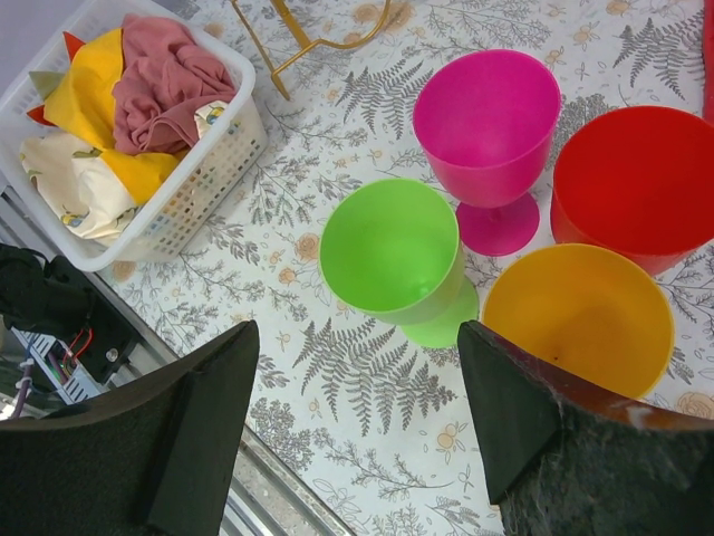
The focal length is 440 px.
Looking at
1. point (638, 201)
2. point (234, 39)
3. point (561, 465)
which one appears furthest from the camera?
point (234, 39)

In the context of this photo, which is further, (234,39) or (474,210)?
(234,39)

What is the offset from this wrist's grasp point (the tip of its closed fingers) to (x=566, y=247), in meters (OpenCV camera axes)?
(0.103, -0.031, 0.067)

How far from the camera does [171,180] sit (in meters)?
0.412

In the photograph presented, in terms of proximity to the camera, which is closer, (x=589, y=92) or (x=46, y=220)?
(x=589, y=92)

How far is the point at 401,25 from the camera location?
0.513m

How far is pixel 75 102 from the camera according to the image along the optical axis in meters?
0.475

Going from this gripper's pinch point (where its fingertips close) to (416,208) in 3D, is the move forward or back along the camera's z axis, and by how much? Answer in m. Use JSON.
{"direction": "forward", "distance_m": 0.133}

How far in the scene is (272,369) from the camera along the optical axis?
17.14 inches

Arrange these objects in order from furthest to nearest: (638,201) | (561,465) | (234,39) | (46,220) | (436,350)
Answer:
(234,39)
(46,220)
(436,350)
(638,201)
(561,465)

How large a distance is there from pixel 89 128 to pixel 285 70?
23.8 cm

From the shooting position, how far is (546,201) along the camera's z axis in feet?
1.296

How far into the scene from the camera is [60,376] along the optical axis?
52.6cm

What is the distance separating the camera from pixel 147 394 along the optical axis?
0.272 feet

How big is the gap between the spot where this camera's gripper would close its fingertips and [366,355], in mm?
265

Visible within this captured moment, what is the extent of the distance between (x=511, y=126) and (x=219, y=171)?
0.307 metres

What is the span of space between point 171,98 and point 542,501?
491 mm

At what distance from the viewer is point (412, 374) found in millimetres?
389

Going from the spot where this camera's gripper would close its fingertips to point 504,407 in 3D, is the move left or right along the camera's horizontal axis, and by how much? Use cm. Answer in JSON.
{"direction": "right", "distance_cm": 3.5}

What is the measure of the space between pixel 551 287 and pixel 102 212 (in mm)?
418

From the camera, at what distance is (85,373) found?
0.512m

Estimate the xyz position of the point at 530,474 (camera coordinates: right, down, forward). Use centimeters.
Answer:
(3.4, 4.1, 8.8)

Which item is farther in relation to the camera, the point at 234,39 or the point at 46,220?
the point at 234,39

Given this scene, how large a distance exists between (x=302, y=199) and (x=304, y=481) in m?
0.286

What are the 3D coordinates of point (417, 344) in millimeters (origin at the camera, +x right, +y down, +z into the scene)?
(51, 64, 395)

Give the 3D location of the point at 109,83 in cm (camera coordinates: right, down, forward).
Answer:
(-29.5, -22.3, 50.7)
